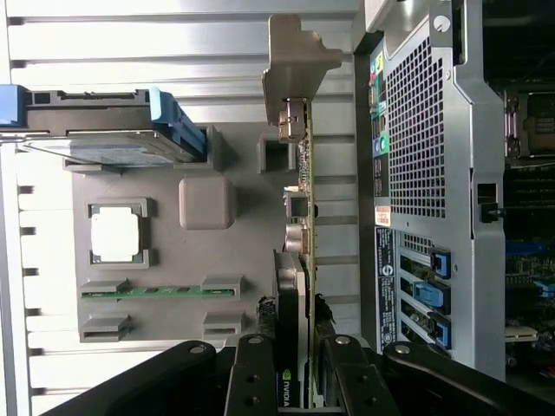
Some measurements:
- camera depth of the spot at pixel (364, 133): 31.8 centimeters
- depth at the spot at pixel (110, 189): 32.3 centimeters
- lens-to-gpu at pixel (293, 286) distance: 13.6 centimeters
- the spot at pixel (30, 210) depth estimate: 33.0 centimeters
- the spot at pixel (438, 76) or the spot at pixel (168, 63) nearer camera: The spot at pixel (438, 76)
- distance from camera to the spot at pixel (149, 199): 32.3 centimeters
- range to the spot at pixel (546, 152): 31.9 centimeters
